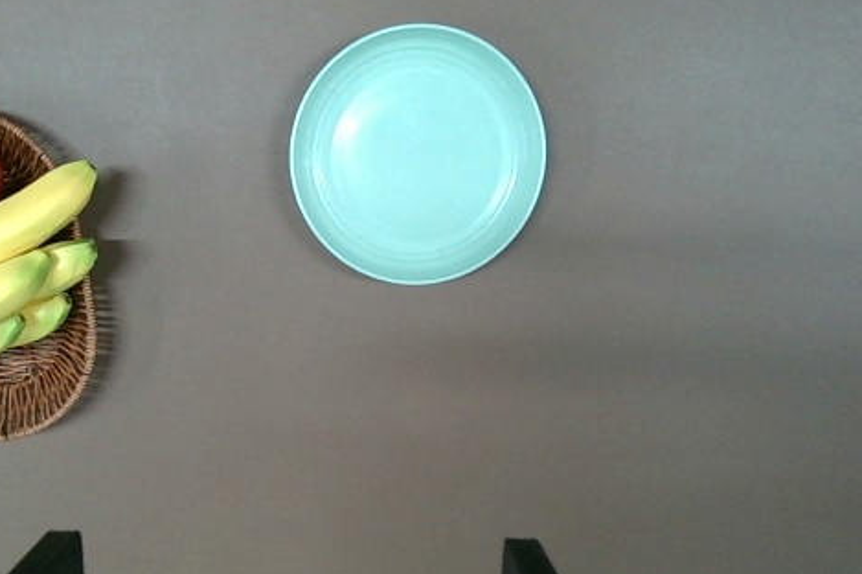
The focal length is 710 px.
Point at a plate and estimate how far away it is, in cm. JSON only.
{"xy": [419, 127], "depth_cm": 56.3}
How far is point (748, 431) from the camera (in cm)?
62.2
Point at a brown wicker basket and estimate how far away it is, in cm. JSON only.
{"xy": [11, 394], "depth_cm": 61.7}
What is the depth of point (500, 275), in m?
0.596
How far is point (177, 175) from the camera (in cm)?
58.4
